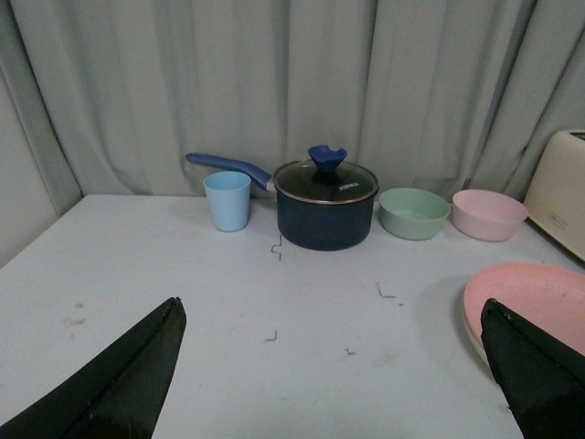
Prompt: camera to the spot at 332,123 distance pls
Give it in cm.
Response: ~61.3cm.

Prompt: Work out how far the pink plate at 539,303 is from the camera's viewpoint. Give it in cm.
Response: ~46.8cm.

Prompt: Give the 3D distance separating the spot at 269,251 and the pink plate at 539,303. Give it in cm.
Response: ~37.9cm.

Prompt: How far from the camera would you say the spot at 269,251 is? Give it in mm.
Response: ~580mm.

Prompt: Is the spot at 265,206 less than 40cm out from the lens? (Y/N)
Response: N.

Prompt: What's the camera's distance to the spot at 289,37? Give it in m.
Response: ~0.535m.

